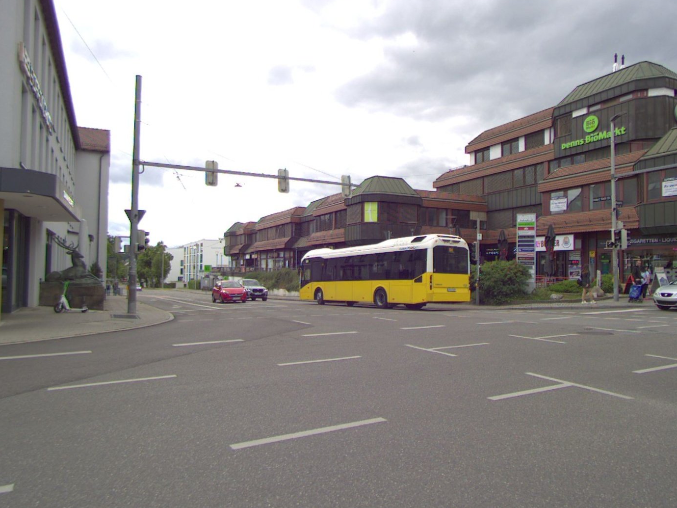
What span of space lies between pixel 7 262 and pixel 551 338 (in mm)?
15376

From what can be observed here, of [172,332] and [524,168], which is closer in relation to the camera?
[172,332]

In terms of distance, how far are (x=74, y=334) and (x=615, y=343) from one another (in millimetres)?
11702

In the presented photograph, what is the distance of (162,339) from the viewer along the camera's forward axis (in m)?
10.3

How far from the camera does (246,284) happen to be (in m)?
36.4

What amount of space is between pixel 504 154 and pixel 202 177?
36.0m

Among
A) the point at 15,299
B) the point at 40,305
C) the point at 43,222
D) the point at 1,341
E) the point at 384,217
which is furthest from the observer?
the point at 384,217

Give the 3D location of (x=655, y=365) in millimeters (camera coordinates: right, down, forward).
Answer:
(4587, 1550, 7225)

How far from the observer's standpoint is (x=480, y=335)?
10578 millimetres

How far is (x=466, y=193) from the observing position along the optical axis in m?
48.7

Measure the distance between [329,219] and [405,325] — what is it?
41737 millimetres

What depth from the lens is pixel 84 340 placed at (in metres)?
10.0

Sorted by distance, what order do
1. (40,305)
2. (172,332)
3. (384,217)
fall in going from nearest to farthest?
(172,332), (40,305), (384,217)

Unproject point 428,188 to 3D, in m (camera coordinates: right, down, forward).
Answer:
(8.60, -6.03, 46.95)

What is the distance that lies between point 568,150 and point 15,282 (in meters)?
39.8

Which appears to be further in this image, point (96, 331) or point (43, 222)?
point (43, 222)

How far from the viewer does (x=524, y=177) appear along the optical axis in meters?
46.5

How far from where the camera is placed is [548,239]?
29201mm

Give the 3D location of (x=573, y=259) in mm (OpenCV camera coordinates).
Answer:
(16150, 344, 34103)

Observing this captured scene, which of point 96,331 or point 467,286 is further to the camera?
point 467,286

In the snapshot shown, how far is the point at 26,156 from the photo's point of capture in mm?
15692

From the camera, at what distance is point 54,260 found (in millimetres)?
25574

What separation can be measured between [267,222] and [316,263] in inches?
1604
